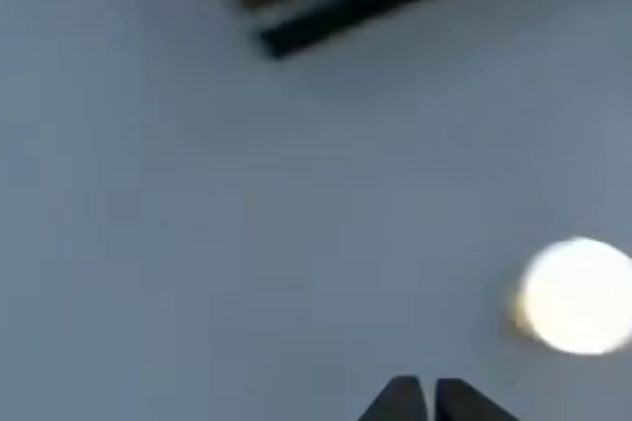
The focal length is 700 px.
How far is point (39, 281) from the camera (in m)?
0.226
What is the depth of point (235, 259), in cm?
22.1
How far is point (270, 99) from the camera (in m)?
0.222
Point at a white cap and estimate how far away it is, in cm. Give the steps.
Position in the image: (581, 295)
Edges: (557, 349), (610, 244)
Size in the image = √((610 − 557)² + (349 − 244)²) = 118 px
Actual size ≈ 2.6 cm
Distance = focal length × actual size / size in the image = 700 × 2.6 / 118 = 15.4 cm
